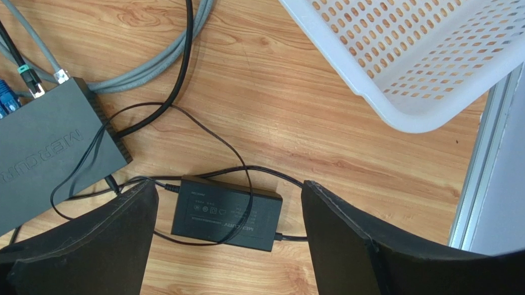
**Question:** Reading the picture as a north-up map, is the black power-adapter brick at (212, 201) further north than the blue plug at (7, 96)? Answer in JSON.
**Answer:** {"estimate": "no"}

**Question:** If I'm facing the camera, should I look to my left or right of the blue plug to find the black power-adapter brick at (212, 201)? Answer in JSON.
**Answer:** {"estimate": "left"}

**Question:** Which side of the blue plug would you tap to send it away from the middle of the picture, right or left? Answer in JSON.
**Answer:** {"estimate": "right"}

